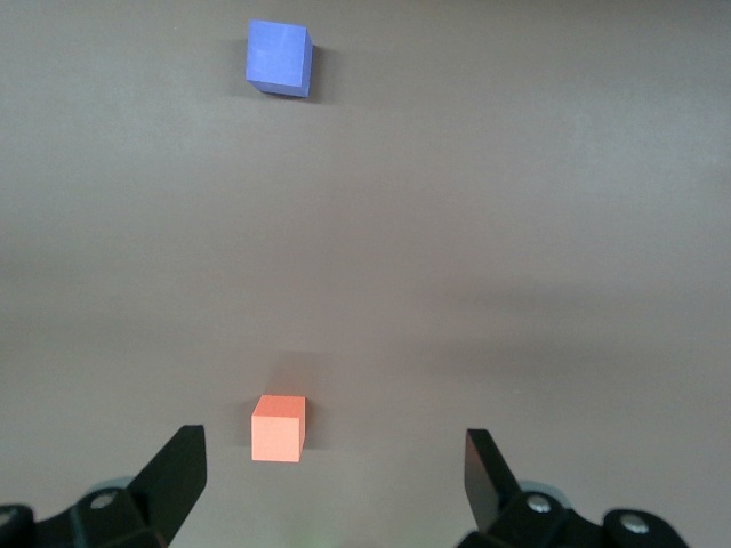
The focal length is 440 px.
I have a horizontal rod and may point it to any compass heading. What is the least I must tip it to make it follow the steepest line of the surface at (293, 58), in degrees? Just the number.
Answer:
2
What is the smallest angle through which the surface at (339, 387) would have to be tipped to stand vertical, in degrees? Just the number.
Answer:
90
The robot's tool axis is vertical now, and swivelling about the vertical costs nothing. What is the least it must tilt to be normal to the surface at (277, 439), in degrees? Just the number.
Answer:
1
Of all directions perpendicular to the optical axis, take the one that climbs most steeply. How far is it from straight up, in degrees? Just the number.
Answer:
78
